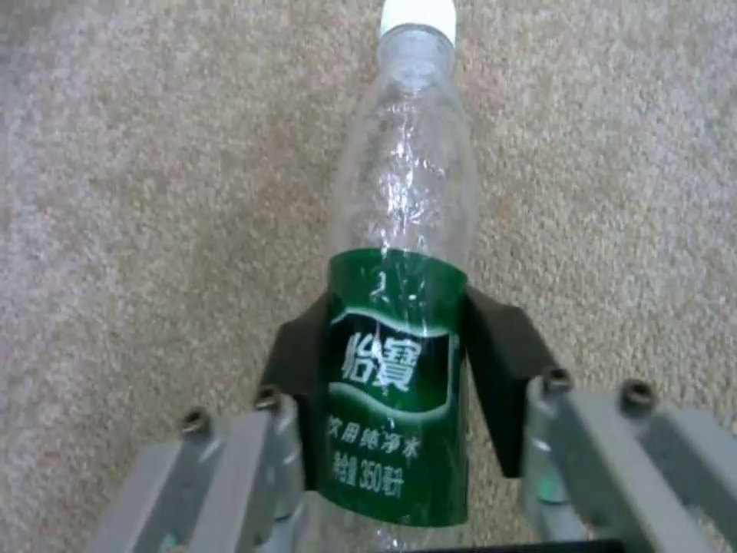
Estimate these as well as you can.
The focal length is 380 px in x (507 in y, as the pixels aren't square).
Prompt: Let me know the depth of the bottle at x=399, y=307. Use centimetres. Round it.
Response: 11 cm

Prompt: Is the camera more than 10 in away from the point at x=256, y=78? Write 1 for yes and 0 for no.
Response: 0

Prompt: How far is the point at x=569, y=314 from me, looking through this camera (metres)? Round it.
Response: 0.17 m

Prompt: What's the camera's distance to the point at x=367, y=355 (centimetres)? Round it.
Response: 11 cm

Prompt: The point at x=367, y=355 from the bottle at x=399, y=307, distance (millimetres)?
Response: 14 mm

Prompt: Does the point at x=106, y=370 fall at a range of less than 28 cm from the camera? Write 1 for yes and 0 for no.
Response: 1

